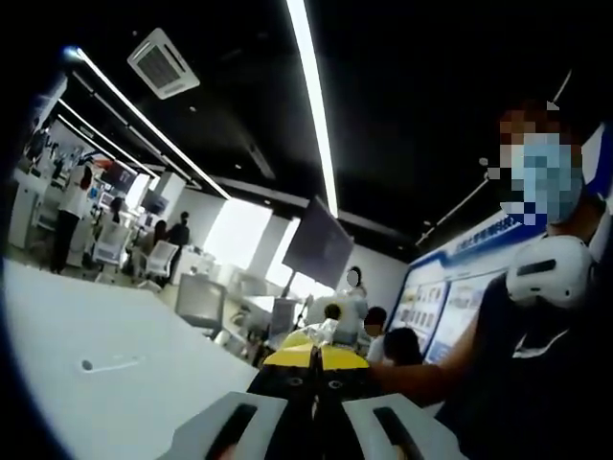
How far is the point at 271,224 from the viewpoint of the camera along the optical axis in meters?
5.17

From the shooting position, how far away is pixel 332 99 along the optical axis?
65.82 inches

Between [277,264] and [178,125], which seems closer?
[178,125]

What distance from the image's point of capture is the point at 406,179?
2480 millimetres

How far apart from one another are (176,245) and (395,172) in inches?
138.38

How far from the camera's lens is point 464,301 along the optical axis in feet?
5.26

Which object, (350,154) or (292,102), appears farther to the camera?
(350,154)

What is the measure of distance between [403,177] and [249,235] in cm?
401.2

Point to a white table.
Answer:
[105,383]

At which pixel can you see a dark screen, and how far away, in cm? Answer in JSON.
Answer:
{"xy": [314, 245], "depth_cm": 101.7}

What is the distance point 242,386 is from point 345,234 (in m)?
1.01

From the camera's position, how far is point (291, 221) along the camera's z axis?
5162 mm

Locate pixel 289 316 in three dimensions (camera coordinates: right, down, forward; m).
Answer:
(-0.160, 0.392, 1.150)

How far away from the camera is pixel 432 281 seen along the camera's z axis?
2.68m

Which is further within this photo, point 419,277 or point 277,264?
point 277,264

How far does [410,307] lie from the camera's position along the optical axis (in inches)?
123.55

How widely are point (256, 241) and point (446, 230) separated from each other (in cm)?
430.0

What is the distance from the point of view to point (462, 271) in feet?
6.16

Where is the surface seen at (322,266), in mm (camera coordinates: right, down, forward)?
(31, 92, 1122)
